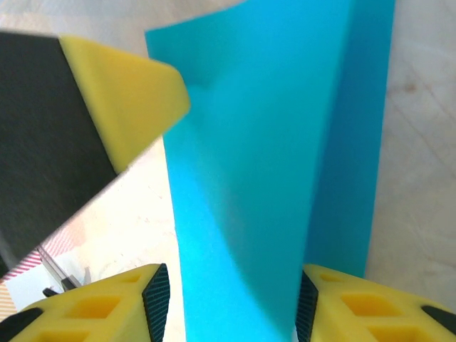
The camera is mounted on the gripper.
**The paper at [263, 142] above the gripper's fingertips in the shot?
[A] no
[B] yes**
B

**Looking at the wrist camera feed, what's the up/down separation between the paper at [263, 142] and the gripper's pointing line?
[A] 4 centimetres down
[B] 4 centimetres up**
B

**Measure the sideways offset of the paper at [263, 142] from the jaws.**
1 centimetre right

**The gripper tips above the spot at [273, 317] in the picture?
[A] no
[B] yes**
B

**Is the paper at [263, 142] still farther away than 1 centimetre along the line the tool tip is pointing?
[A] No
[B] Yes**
B

